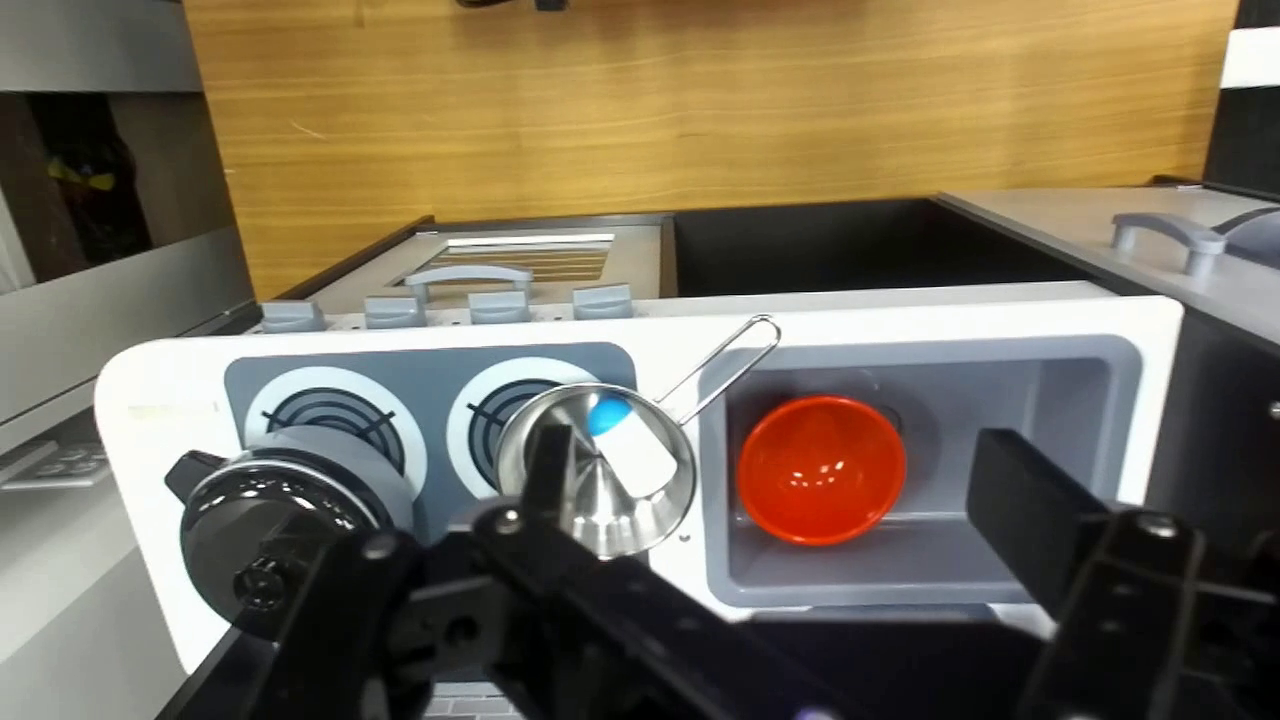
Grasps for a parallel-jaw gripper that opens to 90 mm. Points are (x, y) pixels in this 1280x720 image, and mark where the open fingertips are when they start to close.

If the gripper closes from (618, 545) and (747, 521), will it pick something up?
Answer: No

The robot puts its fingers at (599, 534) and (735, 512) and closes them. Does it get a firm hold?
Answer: No

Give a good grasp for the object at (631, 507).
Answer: [[582, 450], [717, 418]]

